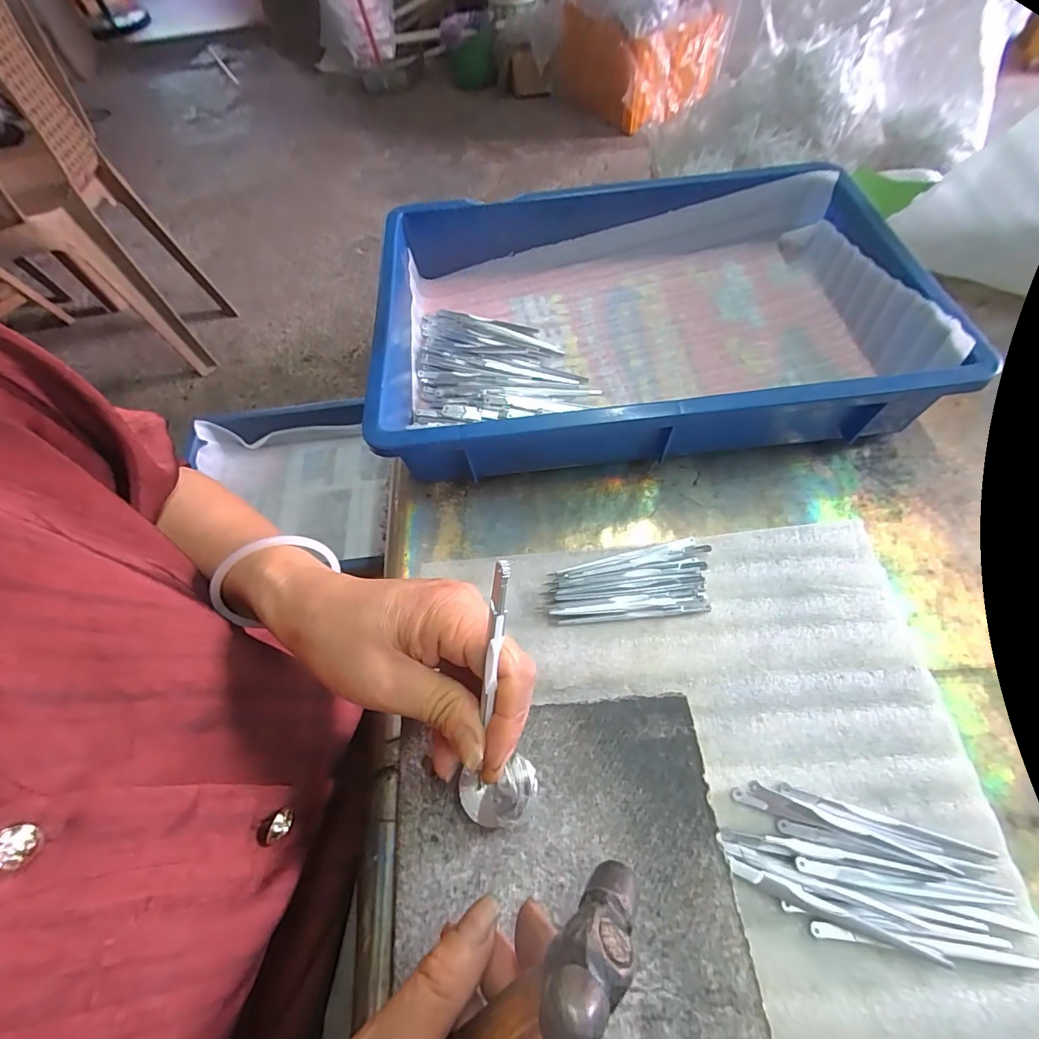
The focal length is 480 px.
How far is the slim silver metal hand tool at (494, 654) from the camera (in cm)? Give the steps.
Edges: (503, 560), (487, 726)
Physical span parallel to the image plane ≈ 6.8 cm
Span in the image = √((503 − 487)² + (726 − 560)²) = 167 px
Distance = focal length × physical span ÷ span in the image = 480 × 6.8 ÷ 167 = 19.5 cm
